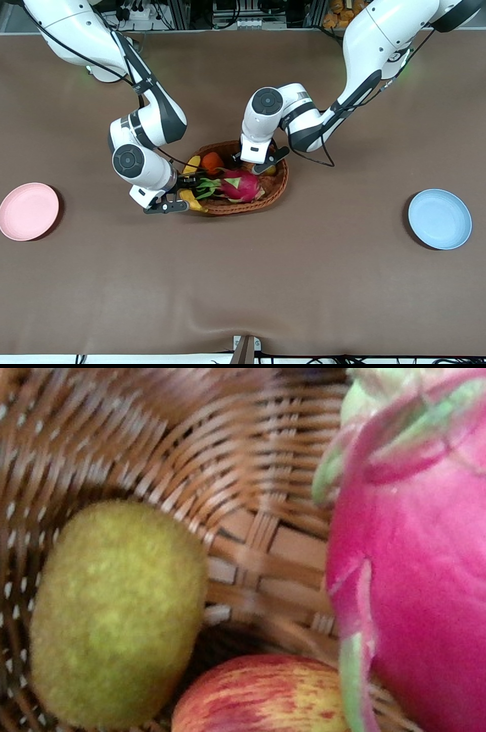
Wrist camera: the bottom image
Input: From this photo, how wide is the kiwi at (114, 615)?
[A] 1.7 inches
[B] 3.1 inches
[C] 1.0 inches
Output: A
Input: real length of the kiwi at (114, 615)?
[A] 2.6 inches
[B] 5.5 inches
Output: A
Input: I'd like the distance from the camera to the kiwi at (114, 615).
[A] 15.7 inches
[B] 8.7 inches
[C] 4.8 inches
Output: C
